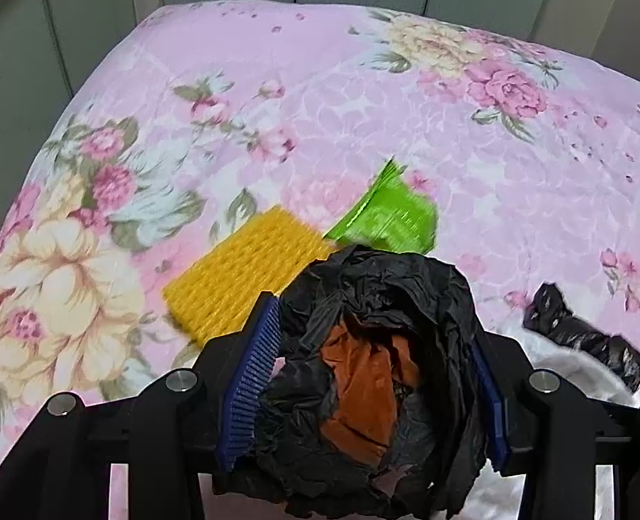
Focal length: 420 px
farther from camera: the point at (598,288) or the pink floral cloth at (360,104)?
The pink floral cloth at (360,104).

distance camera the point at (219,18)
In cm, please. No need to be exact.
About 31 cm.

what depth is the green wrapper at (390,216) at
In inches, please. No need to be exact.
Looks like 8 in.

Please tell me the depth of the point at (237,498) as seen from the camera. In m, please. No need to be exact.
0.15 m or so.

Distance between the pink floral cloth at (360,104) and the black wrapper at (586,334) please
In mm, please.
I get 211 mm.

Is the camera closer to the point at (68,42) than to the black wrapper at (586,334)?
no

